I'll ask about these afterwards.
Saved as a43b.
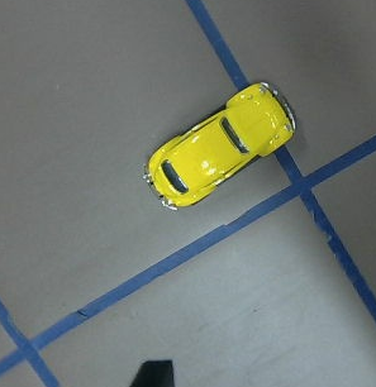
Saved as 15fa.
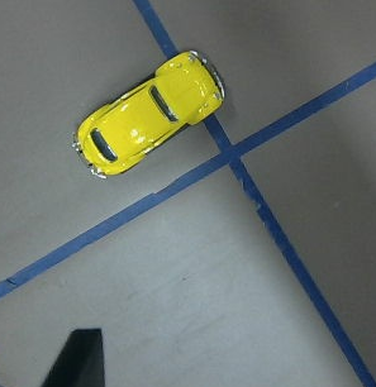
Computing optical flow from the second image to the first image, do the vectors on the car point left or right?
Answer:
right
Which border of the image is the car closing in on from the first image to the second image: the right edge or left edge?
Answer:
left edge
